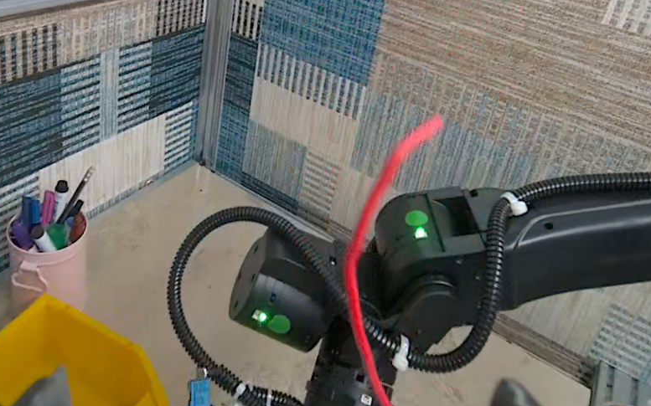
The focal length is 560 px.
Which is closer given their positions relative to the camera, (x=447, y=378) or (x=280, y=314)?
(x=280, y=314)

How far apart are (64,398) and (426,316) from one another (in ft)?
0.986

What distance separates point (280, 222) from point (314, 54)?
0.564 metres

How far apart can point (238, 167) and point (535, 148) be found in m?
0.556

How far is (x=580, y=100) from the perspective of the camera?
2.449 feet

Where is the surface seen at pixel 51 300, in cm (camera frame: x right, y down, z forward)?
(-31.7, 10.2, 65.6)

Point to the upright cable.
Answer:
(350, 264)

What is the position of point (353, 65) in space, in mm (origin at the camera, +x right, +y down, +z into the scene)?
(42, -208, 883)

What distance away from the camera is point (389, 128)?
903 millimetres

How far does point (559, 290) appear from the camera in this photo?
39.2 centimetres

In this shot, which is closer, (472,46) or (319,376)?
(319,376)

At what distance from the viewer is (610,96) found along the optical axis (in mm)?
727

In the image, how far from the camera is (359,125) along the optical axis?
3.050ft

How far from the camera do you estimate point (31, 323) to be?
64.3cm

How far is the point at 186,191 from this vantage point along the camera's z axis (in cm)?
100.3

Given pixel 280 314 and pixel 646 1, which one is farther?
pixel 646 1

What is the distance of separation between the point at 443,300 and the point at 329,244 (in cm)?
8.7

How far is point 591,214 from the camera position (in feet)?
1.234
